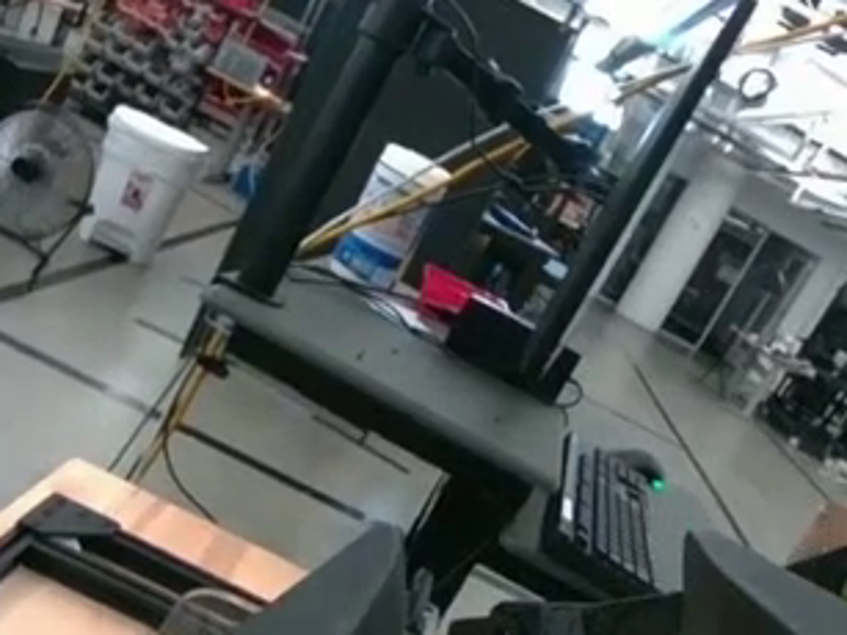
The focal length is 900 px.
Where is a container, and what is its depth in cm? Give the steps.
Position in the image: (153, 155)
Edges: (108, 246), (162, 125)
Apparent size = √((162 - 108)² + (246 - 125)²) = 133 px
True size ≈ 55.7 cm
Depth = focal length × true size / apparent size = 900 × 55.7 / 133 = 376.9 cm
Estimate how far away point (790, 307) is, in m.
5.106
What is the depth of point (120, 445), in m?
2.618
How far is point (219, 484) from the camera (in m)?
2.694
